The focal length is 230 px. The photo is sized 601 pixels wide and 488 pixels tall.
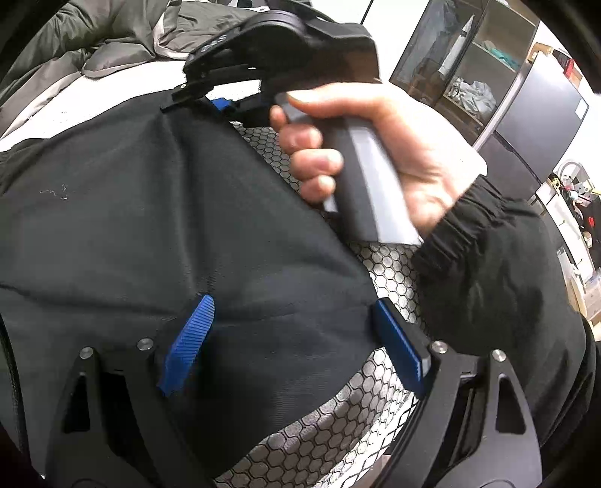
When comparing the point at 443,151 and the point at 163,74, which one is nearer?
the point at 443,151

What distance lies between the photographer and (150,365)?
5.9 cm

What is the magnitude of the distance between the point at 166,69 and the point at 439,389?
724mm

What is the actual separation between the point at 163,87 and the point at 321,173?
467mm

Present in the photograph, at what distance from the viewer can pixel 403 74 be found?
63.59 inches

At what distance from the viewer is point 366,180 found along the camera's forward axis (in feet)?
0.385

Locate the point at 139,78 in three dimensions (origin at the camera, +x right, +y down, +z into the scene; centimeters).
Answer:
(-38.2, -39.0, 36.6)

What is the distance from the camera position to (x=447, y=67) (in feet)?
4.223

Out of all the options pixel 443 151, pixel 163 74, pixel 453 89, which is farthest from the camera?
pixel 453 89

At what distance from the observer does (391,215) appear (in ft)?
0.377

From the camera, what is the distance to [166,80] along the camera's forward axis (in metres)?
0.379

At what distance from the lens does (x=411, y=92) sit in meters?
1.724

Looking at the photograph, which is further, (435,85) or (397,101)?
(435,85)

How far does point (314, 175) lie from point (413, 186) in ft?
0.187

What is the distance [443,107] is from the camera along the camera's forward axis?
1.564 meters

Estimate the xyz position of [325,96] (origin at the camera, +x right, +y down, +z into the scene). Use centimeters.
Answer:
(1.6, -7.6, 10.8)

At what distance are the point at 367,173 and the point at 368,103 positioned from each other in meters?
0.041
